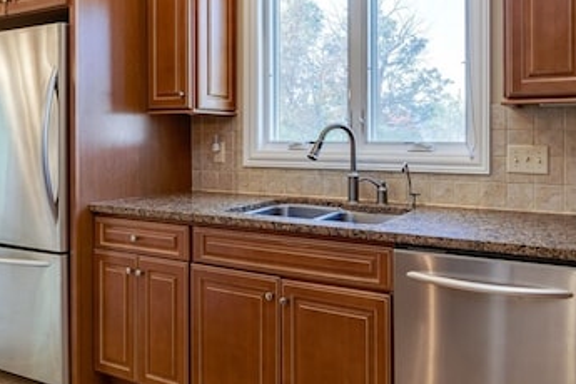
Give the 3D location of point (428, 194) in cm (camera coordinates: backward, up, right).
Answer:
(-228, -1, 68)

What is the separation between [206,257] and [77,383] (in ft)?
3.14

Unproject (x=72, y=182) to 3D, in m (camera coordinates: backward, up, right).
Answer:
(-2.50, 0.06, -0.99)

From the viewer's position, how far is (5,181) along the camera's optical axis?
269 cm

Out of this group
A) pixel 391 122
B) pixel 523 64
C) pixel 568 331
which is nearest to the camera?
pixel 568 331

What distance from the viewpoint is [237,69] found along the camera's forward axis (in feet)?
9.37

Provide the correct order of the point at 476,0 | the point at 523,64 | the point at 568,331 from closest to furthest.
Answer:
1. the point at 568,331
2. the point at 523,64
3. the point at 476,0

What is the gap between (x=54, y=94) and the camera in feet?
8.01

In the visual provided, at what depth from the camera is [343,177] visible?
8.34 feet

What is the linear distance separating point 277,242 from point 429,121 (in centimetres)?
97

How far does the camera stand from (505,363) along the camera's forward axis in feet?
4.98

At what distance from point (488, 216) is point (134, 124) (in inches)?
74.3

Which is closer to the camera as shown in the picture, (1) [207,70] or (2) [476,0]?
(2) [476,0]

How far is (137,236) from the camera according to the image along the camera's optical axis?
244cm

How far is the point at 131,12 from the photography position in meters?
2.65

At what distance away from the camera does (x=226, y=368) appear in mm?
2206

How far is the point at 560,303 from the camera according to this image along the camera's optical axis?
4.59 ft

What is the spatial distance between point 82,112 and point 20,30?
0.51 metres

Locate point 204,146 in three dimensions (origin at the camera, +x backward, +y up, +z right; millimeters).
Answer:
(-3075, 294, -489)

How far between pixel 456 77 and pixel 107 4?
1.78 metres

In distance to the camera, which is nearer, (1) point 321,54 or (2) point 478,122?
(2) point 478,122

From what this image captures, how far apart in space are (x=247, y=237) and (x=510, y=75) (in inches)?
48.6

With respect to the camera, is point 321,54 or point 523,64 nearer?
point 523,64
